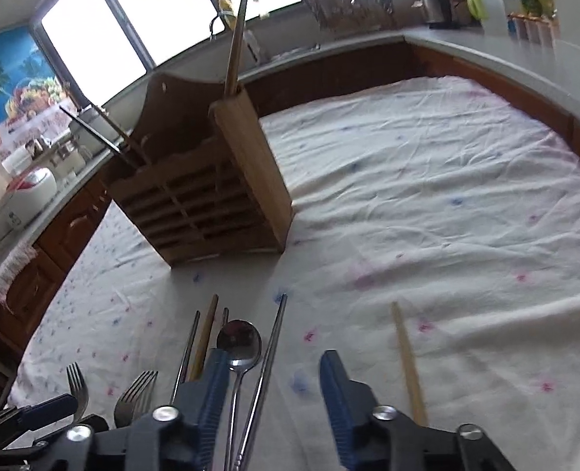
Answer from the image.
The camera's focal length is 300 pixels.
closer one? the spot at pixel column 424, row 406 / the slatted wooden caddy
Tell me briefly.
Looks like the spot at pixel column 424, row 406.

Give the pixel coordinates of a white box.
I don't see any white box in this image.

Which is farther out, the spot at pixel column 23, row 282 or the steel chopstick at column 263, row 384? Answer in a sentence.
The spot at pixel column 23, row 282, it's more distant.

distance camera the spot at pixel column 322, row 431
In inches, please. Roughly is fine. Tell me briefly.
Estimated at 5 inches.

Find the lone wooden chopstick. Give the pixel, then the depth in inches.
column 409, row 374, 5 inches

